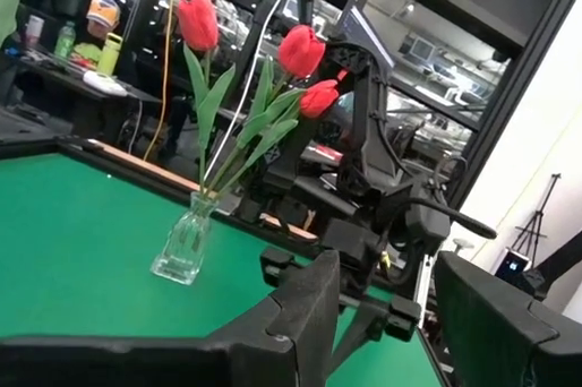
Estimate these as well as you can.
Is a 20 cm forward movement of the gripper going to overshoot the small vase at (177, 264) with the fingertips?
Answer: No.
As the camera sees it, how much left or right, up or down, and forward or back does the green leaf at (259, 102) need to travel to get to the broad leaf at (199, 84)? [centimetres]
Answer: left by 5.7, up by 1.3, back by 1.9
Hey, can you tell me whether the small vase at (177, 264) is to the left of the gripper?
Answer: Yes.
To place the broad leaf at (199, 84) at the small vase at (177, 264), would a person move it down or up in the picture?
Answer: down
